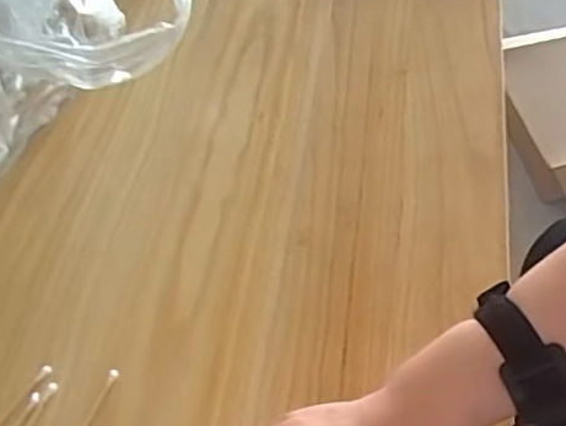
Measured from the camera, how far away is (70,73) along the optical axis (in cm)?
60.0

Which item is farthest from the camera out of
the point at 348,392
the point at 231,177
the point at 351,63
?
the point at 351,63

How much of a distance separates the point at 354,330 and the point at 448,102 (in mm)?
251

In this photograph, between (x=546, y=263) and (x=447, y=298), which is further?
(x=447, y=298)

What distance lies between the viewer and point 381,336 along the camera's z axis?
1.633 feet

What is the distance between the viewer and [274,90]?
2.202 feet

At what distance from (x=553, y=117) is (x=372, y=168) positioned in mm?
677

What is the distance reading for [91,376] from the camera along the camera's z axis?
1.649 ft

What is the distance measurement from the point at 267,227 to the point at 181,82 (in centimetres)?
19.5

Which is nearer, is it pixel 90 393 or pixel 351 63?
pixel 90 393

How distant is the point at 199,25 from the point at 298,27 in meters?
0.106

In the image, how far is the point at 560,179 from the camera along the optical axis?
1112 millimetres

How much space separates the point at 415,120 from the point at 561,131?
609 mm

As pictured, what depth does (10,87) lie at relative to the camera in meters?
0.631

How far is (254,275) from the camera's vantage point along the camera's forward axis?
544mm

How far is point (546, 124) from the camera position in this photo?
3.730ft

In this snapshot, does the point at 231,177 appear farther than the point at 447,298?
Yes

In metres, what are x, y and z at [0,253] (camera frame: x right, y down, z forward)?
(-0.228, 0.033, 0.578)

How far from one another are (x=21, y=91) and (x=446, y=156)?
0.382m

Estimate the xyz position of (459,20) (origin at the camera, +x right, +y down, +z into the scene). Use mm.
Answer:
(180, -196, 709)

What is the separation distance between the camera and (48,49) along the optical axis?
57.5cm

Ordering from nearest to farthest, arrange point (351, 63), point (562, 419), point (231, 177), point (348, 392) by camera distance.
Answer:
point (562, 419), point (348, 392), point (231, 177), point (351, 63)

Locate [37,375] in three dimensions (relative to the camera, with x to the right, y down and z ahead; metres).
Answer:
(-0.175, 0.116, 0.504)
